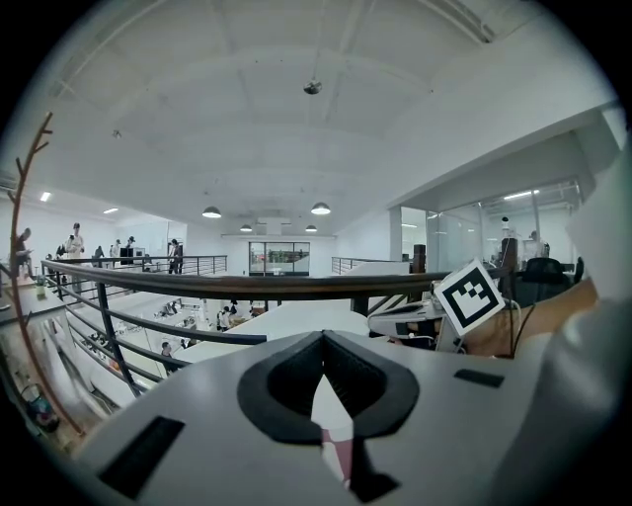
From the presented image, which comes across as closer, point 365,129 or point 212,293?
point 212,293

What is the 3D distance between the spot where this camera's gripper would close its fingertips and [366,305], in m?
0.476

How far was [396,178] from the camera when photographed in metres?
2.443

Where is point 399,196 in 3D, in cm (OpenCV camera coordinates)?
(151.2, -112.2, 246.7)

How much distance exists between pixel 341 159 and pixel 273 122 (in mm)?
1779

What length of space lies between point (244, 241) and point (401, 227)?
18.859 feet

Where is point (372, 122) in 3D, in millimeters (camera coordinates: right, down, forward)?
(1047, -2583, 2191)

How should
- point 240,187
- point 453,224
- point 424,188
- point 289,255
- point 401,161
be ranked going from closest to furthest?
1. point 424,188
2. point 401,161
3. point 453,224
4. point 240,187
5. point 289,255

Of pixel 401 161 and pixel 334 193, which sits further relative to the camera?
pixel 334 193

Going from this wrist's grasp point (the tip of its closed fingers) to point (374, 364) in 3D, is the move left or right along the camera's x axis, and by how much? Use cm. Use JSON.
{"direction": "right", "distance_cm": 1.8}

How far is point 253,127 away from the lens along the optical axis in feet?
7.427

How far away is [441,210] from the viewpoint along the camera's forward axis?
3184 mm

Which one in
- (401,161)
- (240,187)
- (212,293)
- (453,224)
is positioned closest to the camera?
(212,293)

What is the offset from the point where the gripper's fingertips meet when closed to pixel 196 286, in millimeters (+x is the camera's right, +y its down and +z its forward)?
(-436, 51, 322)

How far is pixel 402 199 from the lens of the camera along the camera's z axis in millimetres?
2521

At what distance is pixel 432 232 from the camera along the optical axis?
3.419 metres

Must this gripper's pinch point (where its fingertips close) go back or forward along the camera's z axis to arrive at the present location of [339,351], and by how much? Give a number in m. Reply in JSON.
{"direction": "back", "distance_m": 0.027}

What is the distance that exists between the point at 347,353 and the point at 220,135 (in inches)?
155.50

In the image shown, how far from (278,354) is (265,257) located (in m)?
6.350

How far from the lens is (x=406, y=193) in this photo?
88.99 inches

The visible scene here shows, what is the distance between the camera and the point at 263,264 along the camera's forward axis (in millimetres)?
6053

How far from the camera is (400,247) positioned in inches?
127.52

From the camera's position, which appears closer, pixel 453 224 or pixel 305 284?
pixel 305 284

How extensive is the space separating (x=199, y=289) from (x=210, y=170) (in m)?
4.405

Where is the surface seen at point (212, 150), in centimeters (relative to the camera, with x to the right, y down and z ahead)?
(-242.9, -243.8, 257.9)

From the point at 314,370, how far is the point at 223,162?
4.490 meters

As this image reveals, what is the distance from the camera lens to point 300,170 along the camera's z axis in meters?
3.638
